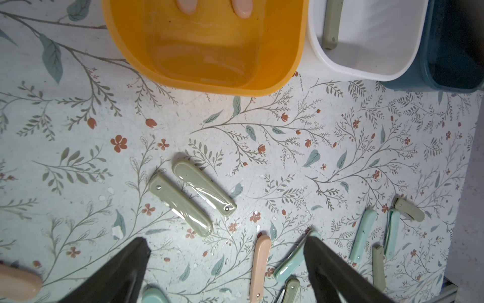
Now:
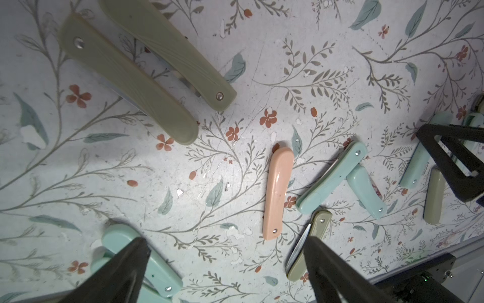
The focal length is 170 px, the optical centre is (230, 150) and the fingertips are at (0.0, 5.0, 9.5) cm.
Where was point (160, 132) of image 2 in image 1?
[189, 227]
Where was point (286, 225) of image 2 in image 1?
[267, 290]
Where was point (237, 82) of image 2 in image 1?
[237, 197]
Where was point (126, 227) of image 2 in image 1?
[157, 290]
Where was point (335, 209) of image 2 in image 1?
[303, 277]
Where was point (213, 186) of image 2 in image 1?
[217, 261]
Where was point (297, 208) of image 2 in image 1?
[274, 276]
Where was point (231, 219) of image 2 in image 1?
[227, 285]
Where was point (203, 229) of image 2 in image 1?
[207, 292]
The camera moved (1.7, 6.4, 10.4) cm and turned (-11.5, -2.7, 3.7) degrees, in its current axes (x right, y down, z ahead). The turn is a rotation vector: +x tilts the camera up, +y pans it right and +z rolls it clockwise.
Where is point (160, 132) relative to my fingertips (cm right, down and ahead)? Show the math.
In image 1: (189, 227)
Lens distortion: small, but non-square pixels can throw off triangulation
Estimated depth ≈ 13.5 cm
Right of the camera = (x − centre x) × depth ÷ focal length = (160 − 230) × 13.5 ÷ 170 = -5.6 cm
Down from the camera = (y − centre y) × depth ÷ focal length = (132 − 150) × 13.5 ÷ 170 = -1.4 cm
Offset = (right, down, depth) − fingertips = (-5.6, -1.4, 13.5) − (0.0, 5.0, 9.5) = (-5.6, -6.4, 4.0) cm
Between the fingers? no
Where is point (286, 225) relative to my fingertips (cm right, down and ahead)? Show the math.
In image 1: (267, 290)
Lens distortion: small, but non-square pixels can throw off triangulation
Estimated depth ≈ 20.3 cm
Right of the camera ≈ 6.8 cm
Down from the camera ≈ 8.4 cm
Offset = (right, down, depth) − fingertips = (6.8, 8.4, 20.3) − (0.0, 5.0, 9.5) = (6.8, 3.4, 10.8) cm
Between the fingers? no
